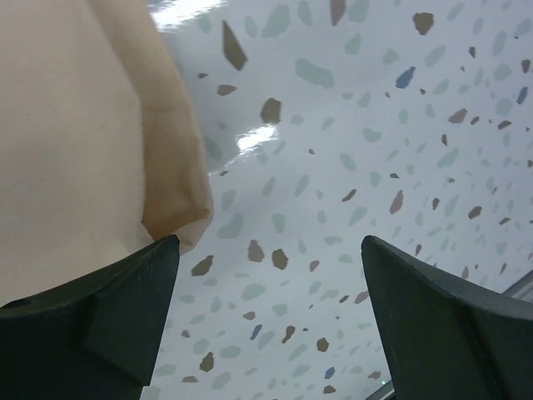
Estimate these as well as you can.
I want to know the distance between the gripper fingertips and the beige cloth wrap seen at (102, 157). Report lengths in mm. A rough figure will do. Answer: Around 107 mm
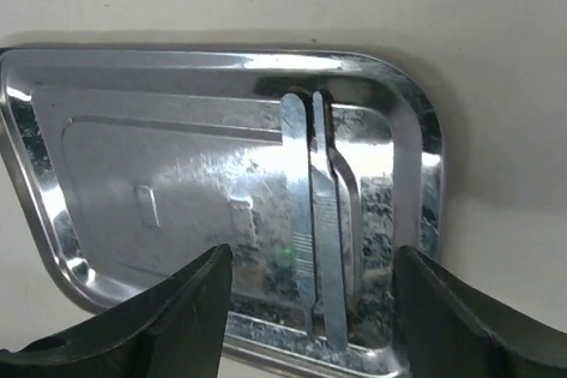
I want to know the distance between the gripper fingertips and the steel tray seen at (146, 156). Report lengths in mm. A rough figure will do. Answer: Around 114 mm
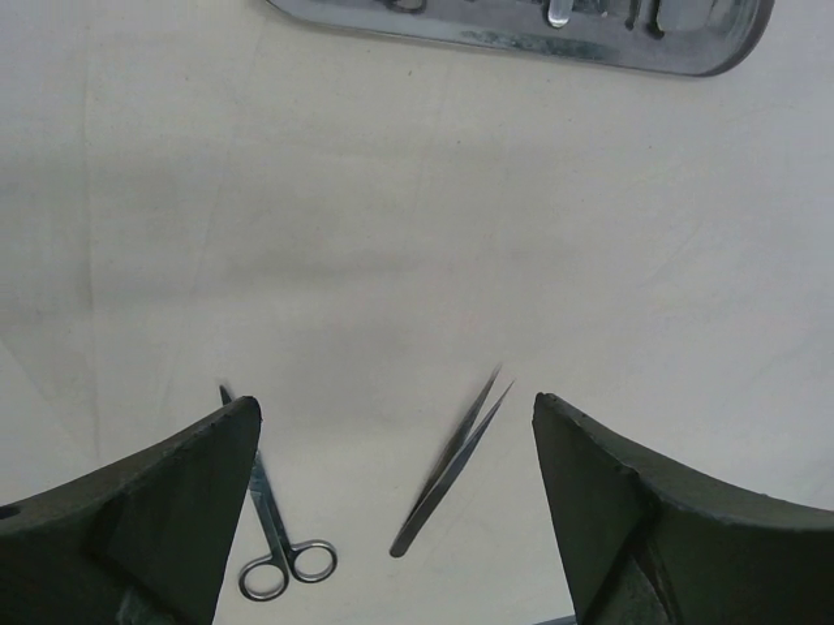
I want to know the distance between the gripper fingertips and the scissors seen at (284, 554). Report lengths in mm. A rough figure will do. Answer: Around 185 mm
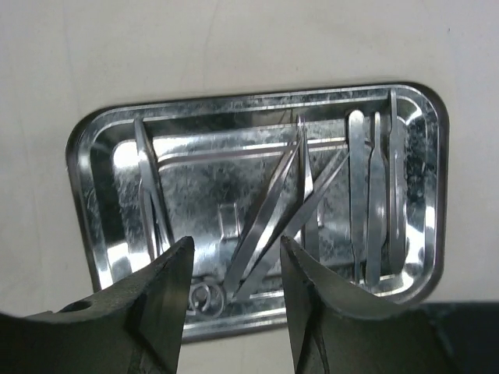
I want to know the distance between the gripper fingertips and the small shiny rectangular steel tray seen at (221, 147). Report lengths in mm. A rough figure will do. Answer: Around 74 mm
